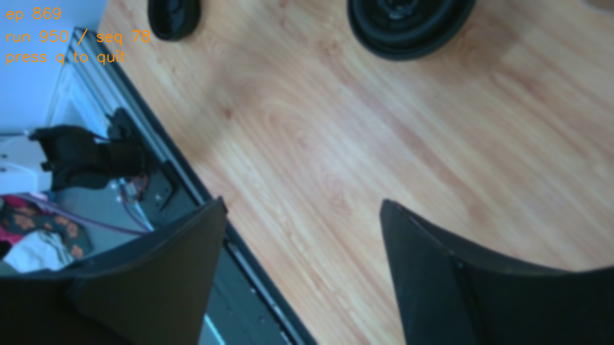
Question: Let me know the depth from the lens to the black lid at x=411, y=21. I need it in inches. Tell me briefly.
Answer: Around 8.1 in.

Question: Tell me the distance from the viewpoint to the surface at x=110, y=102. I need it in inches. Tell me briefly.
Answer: Maybe 22.7 in.

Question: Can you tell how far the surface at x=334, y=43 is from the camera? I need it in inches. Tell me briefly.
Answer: The depth is 13.5 in.

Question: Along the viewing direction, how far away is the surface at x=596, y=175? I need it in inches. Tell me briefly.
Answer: 9.6 in, roughly.

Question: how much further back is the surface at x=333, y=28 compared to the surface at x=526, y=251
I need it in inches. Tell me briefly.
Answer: Estimated 2.7 in.

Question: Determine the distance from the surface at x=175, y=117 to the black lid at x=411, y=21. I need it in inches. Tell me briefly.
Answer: It's about 15.7 in.

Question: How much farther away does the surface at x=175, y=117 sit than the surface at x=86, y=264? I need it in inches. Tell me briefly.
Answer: 16.5 in.

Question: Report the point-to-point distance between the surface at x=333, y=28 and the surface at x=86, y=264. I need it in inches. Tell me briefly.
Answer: I'd say 13.2 in.

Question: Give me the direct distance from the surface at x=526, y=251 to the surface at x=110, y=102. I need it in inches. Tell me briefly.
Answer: I get 26.4 in.

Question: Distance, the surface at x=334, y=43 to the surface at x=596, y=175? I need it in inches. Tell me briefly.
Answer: About 10.4 in, straight-line.

